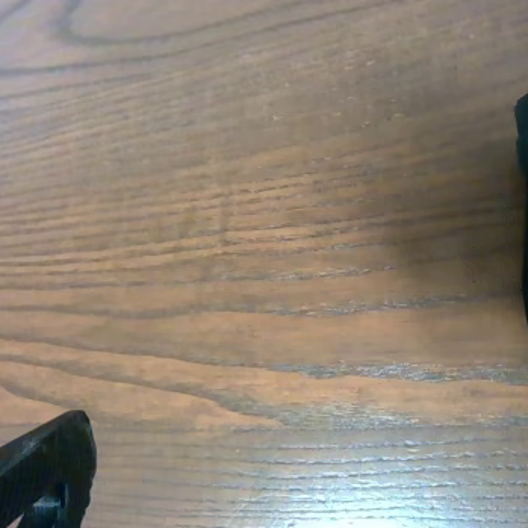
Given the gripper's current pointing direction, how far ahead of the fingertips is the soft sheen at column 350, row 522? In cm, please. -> Around 6.2 centimeters.
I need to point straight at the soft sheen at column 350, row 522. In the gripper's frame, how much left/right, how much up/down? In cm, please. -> 0.7 centimeters to the right, 9.9 centimeters down.
